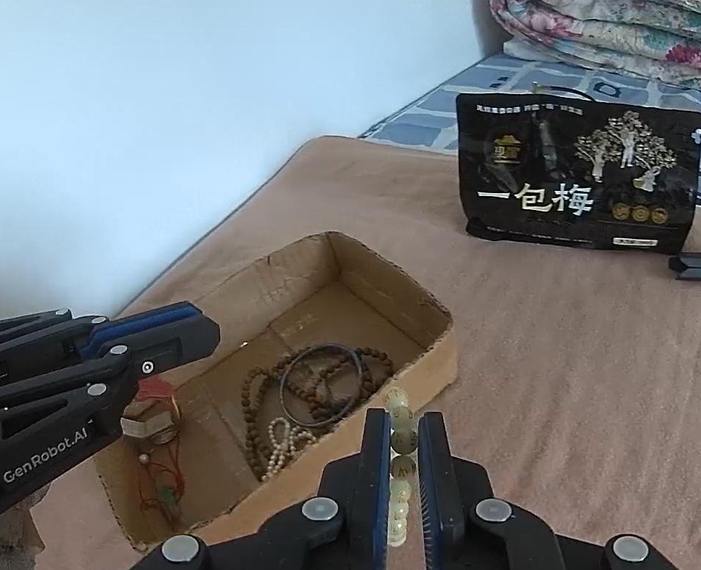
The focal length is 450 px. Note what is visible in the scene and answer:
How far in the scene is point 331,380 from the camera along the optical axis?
0.340 m

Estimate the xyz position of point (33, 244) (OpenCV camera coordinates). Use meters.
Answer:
(-0.338, -0.046, 0.389)

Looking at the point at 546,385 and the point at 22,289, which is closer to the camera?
the point at 546,385

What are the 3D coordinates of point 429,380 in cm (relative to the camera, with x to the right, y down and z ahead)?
(5.3, 6.4, 29.4)

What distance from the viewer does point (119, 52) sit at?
39.7 cm

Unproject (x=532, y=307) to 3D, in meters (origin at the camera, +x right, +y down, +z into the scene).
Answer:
(0.155, 0.019, 0.363)

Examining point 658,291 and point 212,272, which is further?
point 212,272

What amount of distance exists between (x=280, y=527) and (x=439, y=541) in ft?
0.097

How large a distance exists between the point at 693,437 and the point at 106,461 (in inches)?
16.46

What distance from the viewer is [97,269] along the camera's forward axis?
46.0 centimetres

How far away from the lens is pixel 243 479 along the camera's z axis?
292mm

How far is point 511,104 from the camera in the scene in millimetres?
359

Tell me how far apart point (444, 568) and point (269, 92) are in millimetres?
620

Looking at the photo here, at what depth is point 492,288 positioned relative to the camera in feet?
1.277

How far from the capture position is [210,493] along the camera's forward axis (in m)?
0.289

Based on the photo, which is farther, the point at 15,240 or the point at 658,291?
the point at 15,240

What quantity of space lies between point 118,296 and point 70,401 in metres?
0.418

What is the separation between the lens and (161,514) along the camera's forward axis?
27.8 centimetres

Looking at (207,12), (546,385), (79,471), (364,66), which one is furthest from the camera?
(364,66)

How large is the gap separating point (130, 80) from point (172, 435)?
1.225ft

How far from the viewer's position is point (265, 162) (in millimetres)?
617

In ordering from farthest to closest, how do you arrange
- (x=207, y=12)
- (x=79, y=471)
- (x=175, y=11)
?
(x=207, y=12) > (x=175, y=11) > (x=79, y=471)

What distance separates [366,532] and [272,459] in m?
0.237
